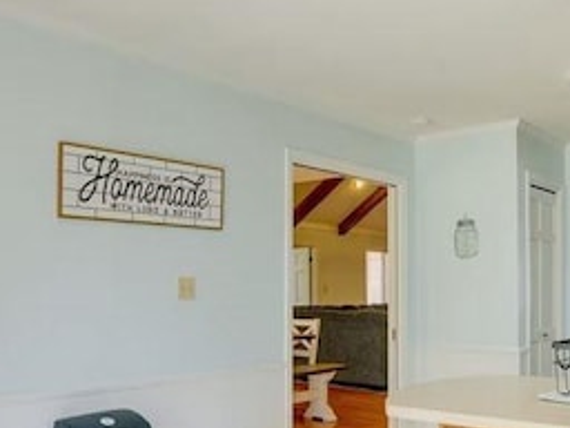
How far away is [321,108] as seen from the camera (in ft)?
13.8

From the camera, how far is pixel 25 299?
9.43 feet

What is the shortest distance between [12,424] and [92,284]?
0.67 m

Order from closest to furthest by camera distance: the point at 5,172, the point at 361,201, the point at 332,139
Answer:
the point at 5,172 < the point at 332,139 < the point at 361,201

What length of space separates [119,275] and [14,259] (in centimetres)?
47

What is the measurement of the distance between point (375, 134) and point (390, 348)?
1487mm

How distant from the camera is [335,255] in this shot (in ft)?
37.3

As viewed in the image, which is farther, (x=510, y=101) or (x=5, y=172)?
(x=510, y=101)

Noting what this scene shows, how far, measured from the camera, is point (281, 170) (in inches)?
158

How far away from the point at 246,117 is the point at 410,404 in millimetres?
2189

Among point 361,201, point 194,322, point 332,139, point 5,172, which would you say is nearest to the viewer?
point 5,172

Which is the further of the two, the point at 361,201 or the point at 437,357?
the point at 361,201

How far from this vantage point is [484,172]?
15.0 ft

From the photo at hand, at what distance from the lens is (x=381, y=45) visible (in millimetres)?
3198

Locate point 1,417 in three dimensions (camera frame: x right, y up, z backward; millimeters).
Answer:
(-1104, -808, -2732)

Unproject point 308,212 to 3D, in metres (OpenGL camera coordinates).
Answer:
(0.38, -0.02, -10.44)

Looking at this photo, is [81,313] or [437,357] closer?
[81,313]

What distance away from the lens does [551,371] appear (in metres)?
4.84

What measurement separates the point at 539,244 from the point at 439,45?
2120mm

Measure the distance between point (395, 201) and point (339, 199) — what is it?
17.8ft

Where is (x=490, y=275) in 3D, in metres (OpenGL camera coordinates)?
(1.39, -0.41, -4.47)

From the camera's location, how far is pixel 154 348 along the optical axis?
3.28 metres

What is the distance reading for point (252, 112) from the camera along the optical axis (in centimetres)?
388
